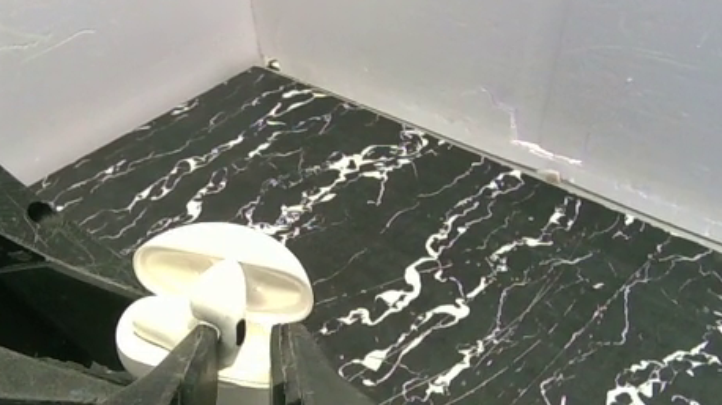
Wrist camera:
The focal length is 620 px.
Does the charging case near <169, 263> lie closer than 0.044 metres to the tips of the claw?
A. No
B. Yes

B

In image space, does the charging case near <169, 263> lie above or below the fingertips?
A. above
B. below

A

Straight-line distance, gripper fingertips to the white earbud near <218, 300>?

11 millimetres.

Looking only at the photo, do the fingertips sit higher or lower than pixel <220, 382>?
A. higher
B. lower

A

